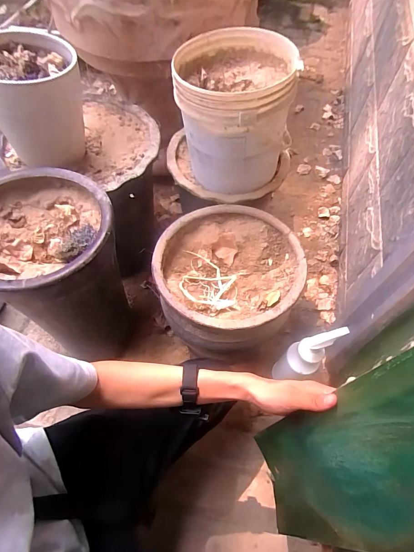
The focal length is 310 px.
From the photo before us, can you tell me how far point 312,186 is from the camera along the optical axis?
52.41 inches

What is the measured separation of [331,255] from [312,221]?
6.88 inches

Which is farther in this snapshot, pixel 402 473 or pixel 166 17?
pixel 166 17

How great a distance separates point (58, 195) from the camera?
2.211 ft

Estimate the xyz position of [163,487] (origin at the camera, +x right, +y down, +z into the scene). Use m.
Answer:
(-0.108, 0.525, 0.701)

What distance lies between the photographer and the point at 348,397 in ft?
1.188

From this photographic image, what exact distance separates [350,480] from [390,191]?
721 mm

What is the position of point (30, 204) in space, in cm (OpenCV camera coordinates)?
(-35.3, -13.6, 66.3)

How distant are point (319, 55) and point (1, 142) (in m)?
1.826

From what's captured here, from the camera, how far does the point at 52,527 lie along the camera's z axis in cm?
37.4

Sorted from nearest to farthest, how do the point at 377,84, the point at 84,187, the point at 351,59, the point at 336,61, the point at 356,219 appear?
1. the point at 84,187
2. the point at 356,219
3. the point at 377,84
4. the point at 351,59
5. the point at 336,61

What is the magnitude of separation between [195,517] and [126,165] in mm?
866

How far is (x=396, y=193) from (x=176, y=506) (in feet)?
3.037

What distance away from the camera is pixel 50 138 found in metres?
0.743

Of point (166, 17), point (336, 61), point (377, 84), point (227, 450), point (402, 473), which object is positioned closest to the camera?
point (402, 473)

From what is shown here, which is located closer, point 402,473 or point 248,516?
point 402,473

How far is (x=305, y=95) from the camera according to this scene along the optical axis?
1687 millimetres

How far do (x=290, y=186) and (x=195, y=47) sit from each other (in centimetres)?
68.6

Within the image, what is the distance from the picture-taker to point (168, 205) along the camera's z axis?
1269 mm

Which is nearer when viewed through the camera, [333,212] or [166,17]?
[166,17]

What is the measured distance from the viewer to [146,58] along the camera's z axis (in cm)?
90.4

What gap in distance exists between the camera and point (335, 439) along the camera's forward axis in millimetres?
377

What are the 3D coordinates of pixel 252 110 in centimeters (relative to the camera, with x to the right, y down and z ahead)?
(8.6, -29.8, 63.4)
